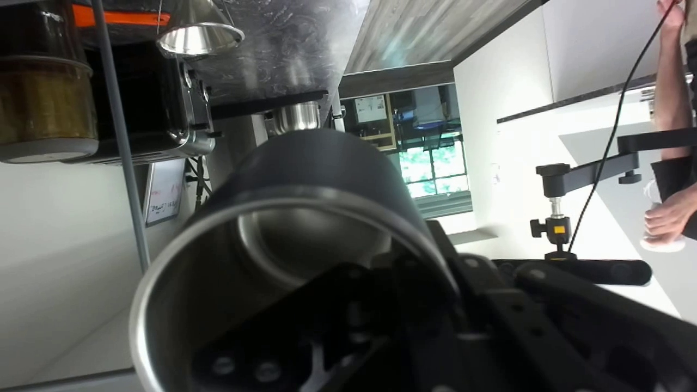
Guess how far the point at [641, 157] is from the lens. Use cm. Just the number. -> 61.5
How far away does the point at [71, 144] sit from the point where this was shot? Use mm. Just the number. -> 449
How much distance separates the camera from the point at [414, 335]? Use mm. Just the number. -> 86
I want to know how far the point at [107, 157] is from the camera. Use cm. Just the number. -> 72.6
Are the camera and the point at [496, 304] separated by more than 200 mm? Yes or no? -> No
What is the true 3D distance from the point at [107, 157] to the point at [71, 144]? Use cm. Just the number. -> 30.5
